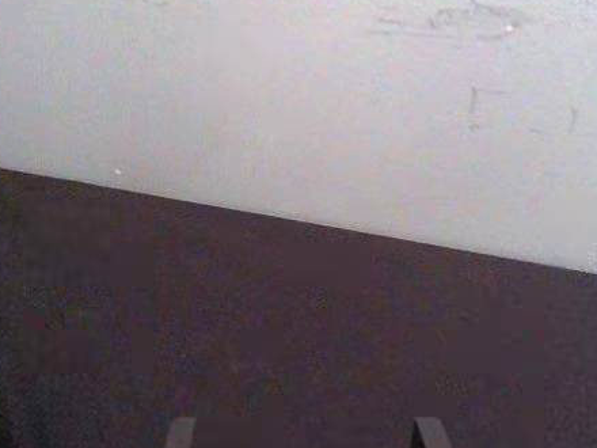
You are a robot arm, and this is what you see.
[request] Distance, the surface at (124,422) to the surface at (546,79), in inches?
[reply] 12.1 inches
[request] Judge whether the surface at (546,79) lies more than 30 inches away from the camera. Write 1 for yes and 0 for no.
[reply] 0
[request] Depth estimate for the surface at (202,378), please. Give it in inches.
[reply] 10.5 inches
[request] depth of the surface at (533,261)
Give it in inches.
[reply] 15.7 inches
[request] From where the camera is, is the surface at (409,348) the more distant one compared to the surface at (31,103)? Write 1 for yes and 0 for no.
[reply] 0
